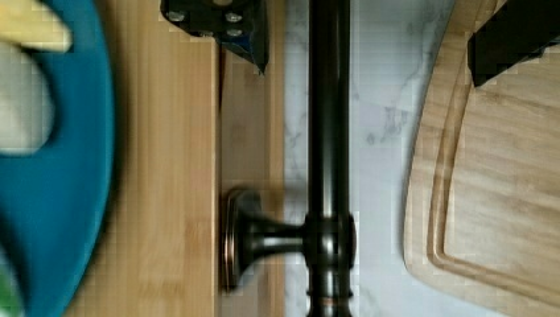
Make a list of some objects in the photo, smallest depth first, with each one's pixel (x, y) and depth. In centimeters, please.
white oval food: [27, 110]; 17.3 cm
green food piece: [11, 303]; 17.4 cm
wooden cutting board: [194, 123]; 17.9 cm
yellow food piece: [24, 23]; 18.0 cm
blue plate: [53, 200]; 19.1 cm
wooden cutting board: [482, 214]; 25.6 cm

